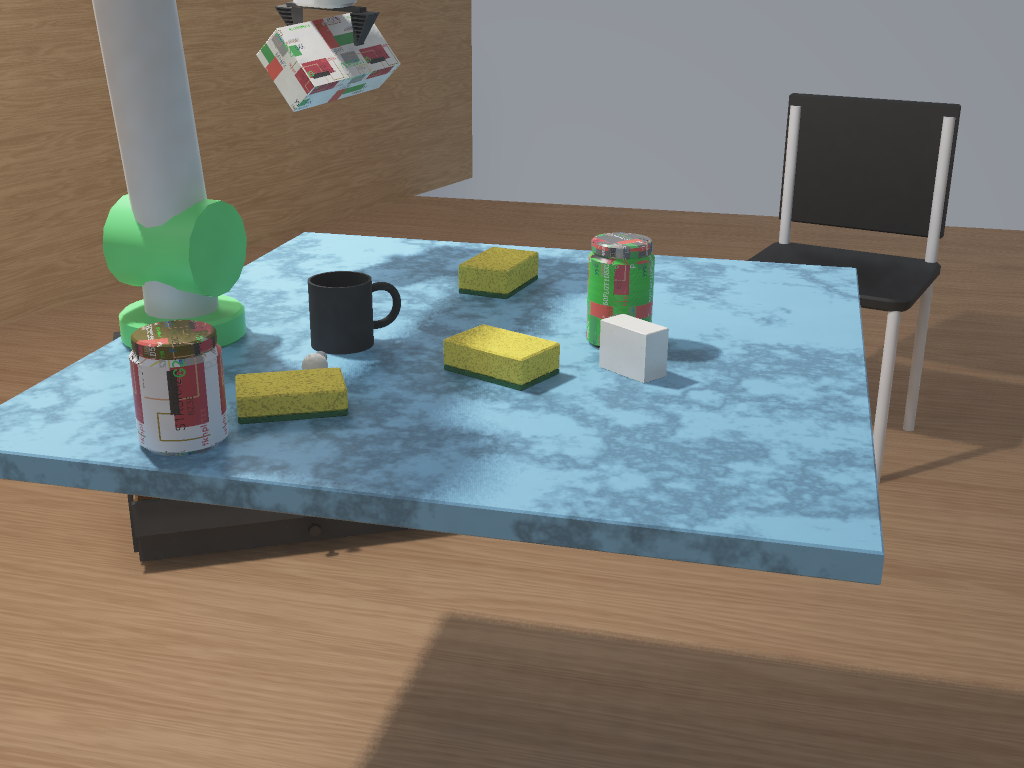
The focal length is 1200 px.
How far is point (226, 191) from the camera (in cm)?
481.3
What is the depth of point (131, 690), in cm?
207.0
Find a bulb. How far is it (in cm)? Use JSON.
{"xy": [315, 361], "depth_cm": 127.9}
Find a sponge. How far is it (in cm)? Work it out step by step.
Position in the image: (502, 357)
Edges: (444, 343), (558, 371)
Size in the image = √((558 − 444)² + (371 − 343)²) = 117 px
True size ≈ 12.8 cm
Depth = focal length × true size ÷ size in the image = 1200 × 12.8 ÷ 117 = 131.3 cm
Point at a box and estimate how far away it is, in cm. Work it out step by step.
Position in the image: (325, 61)
Edges: (317, 20), (339, 98)
Size in the image = √((339 − 317)² + (98 − 20)²) = 81 px
True size ≈ 10.5 cm
Depth = focal length × true size ÷ size in the image = 1200 × 10.5 ÷ 81 = 155.6 cm
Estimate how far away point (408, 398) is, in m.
1.243
